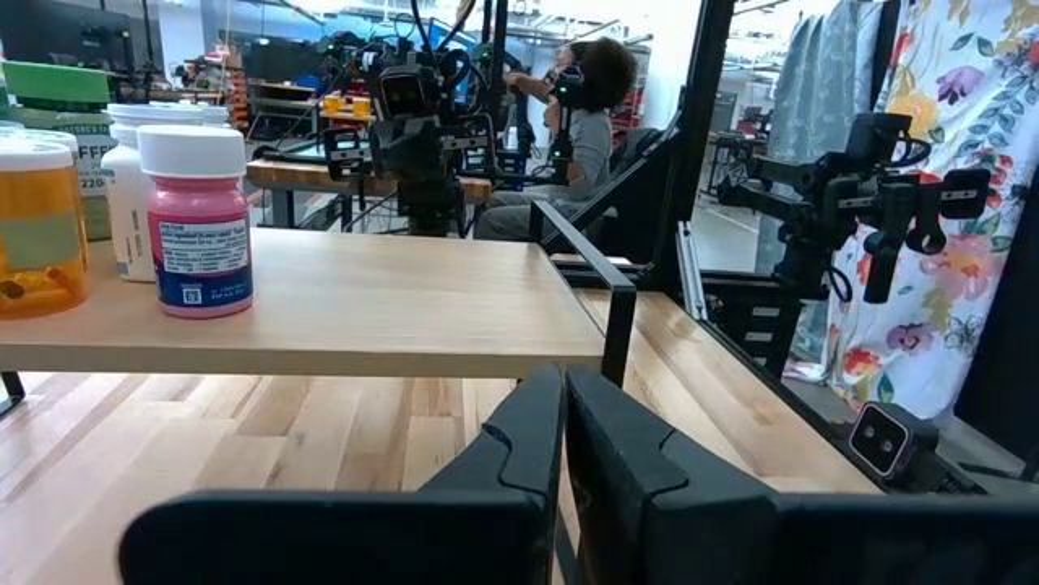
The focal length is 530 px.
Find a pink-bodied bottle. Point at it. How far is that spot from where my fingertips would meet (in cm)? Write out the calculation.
Where the fingertips would meet: pixel (571, 388), depth ≈ 11.0 cm
Pink-bodied bottle: pixel (192, 155), depth ≈ 20.6 cm
Ahead = object depth - fingertip depth = 20.6 - 11.0 = 9.6 cm
Right of the fingertips ≈ -14.1 cm
Down from the fingertips ≈ -7.5 cm
Total distance = √(ahead² + right² + down²) = √(9.6² + (-14.1)² + (-7.5)²) = 18.6 cm
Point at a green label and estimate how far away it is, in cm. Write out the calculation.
Pixel: (38, 238)
Edges: (37, 219), (43, 267)
Apparent span = √((43 - 37)² + (267 - 219)²) = 48 px
Physical span ≈ 2.0 cm
Distance = focal length · physical span / apparent span = 530 · 2.0 / 48 = 22.1 cm
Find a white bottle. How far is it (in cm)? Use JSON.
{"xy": [127, 184], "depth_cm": 23.9}
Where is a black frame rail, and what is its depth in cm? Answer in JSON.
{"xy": [557, 218], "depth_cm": 34.9}
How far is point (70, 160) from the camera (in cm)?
22.3
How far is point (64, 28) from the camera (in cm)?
339.1
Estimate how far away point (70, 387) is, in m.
0.402
